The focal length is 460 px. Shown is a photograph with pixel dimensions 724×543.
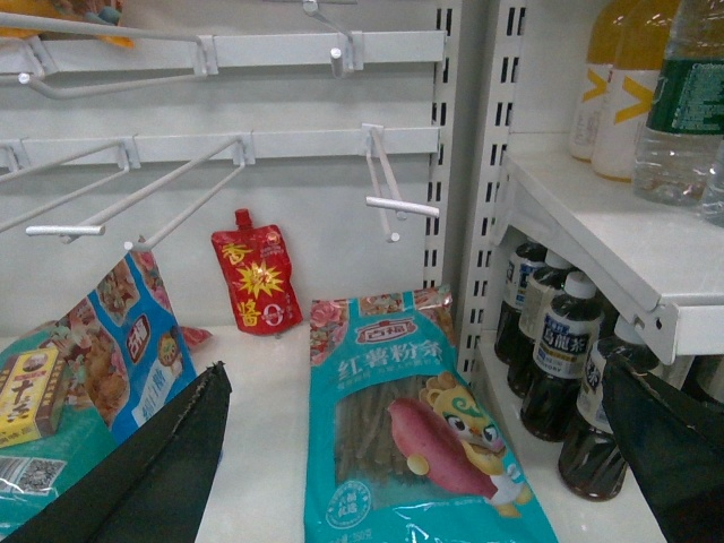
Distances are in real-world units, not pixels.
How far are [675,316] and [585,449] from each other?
24.7 cm

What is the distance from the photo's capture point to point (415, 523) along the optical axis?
1.184 ft

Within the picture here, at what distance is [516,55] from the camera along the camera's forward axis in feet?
1.69

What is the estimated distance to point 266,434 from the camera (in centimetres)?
48.6

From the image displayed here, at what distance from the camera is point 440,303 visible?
0.64 metres

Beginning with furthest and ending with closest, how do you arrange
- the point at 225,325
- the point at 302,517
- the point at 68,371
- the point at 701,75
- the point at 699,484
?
the point at 225,325 > the point at 68,371 > the point at 302,517 > the point at 701,75 > the point at 699,484

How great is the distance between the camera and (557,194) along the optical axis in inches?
16.72

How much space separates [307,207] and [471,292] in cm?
27.0

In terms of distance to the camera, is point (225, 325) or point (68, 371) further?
point (225, 325)

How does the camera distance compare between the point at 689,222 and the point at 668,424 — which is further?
the point at 689,222

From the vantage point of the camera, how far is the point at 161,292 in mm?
403

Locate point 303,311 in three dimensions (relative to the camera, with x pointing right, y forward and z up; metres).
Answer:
(-0.098, 0.661, -0.043)

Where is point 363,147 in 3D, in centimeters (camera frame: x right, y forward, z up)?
(-0.9, 52.6, 15.5)

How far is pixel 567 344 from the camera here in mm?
471

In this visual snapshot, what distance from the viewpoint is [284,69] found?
0.50m

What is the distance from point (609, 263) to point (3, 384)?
55.7 cm

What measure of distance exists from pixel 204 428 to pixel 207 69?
0.48m

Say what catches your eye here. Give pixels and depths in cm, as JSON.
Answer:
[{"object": "teal packet", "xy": [414, 430], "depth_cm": 42.7}]
